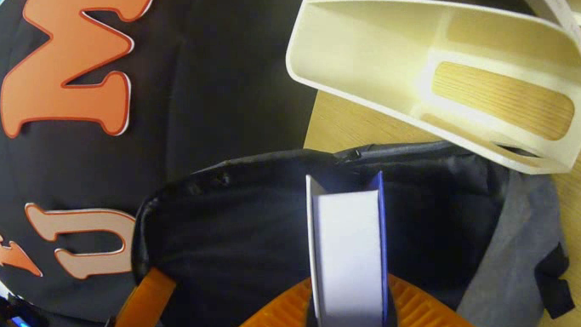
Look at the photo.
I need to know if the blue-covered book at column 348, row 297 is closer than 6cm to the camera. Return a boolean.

false

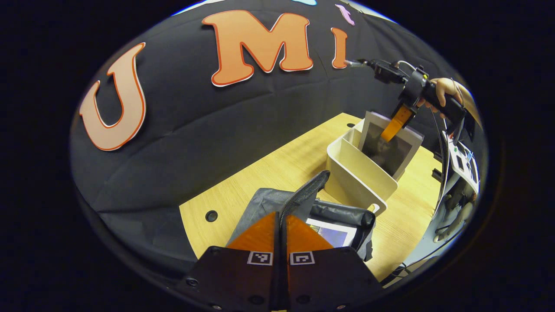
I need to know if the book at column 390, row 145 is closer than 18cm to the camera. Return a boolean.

false

